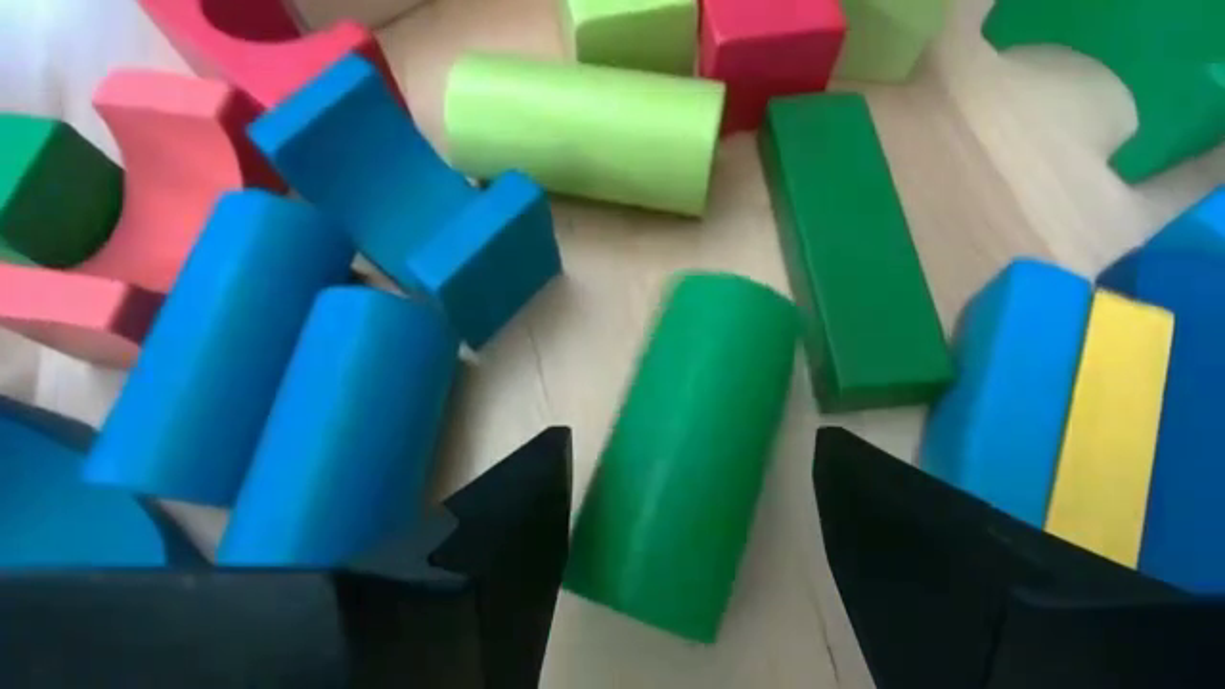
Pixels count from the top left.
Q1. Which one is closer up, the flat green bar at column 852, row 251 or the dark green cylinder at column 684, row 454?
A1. the dark green cylinder

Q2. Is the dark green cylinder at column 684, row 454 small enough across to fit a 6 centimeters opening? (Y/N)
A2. Y

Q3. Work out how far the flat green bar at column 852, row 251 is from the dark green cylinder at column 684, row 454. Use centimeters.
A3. approx. 6.1 centimeters

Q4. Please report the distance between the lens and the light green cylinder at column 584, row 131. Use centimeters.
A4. approx. 13.0 centimeters

